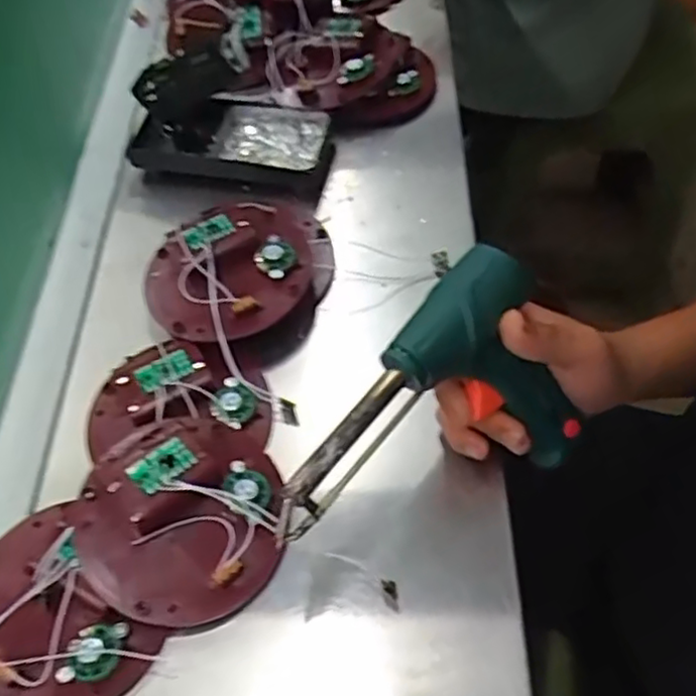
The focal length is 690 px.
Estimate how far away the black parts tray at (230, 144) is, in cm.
60.0
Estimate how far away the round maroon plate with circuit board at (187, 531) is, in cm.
40.4
